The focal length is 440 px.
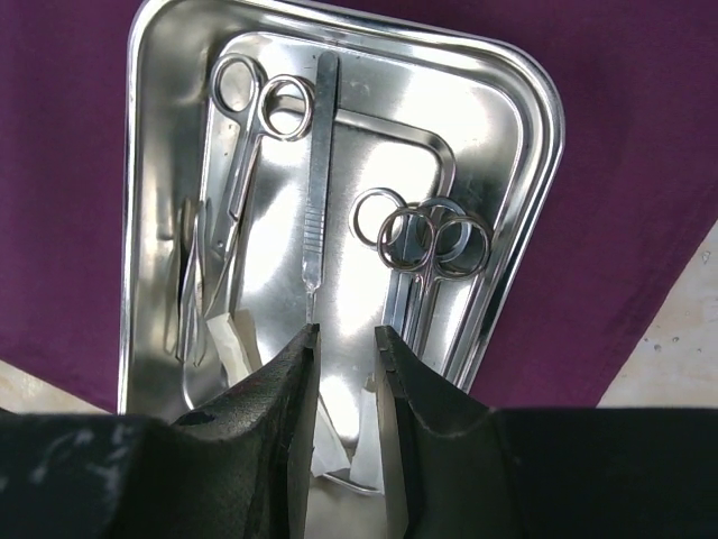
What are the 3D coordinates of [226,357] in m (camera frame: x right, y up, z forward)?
(-0.073, -0.046, 0.241)

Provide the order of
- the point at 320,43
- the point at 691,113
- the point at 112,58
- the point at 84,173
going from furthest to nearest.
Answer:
1. the point at 84,173
2. the point at 112,58
3. the point at 320,43
4. the point at 691,113

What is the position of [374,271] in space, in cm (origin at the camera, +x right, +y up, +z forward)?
(0.7, 0.1, 21.0)

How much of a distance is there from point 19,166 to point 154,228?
0.12 m

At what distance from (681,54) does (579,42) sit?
3.4 centimetres

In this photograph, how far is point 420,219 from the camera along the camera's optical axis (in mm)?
195

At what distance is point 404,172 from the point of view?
19.2 centimetres

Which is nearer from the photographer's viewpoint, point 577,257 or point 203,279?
point 577,257

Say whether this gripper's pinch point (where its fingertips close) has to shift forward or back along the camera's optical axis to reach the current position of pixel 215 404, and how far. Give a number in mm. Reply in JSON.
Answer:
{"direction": "back", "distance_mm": 66}

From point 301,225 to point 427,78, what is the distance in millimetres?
87

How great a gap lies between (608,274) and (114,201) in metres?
0.25

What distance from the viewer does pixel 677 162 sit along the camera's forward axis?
162 millimetres

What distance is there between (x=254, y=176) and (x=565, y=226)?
0.14 meters

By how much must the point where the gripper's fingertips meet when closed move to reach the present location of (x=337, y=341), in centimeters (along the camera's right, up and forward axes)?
(-0.7, -1.5, 7.8)

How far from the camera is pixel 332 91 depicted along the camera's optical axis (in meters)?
0.19

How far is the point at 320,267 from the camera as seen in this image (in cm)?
21.6

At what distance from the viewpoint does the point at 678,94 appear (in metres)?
0.16

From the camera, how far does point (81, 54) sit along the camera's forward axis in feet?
0.72

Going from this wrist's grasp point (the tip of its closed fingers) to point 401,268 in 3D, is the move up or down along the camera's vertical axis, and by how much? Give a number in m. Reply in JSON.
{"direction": "up", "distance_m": 0.022}

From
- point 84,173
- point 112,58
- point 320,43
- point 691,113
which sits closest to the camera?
point 691,113

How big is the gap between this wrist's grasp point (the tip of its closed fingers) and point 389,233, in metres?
0.07

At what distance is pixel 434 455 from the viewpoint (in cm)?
5.1

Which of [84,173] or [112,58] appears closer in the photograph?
[112,58]

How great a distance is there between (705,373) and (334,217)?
0.17 meters

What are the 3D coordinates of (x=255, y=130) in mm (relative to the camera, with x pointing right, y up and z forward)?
(-48, 66, 204)

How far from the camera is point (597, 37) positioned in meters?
0.16
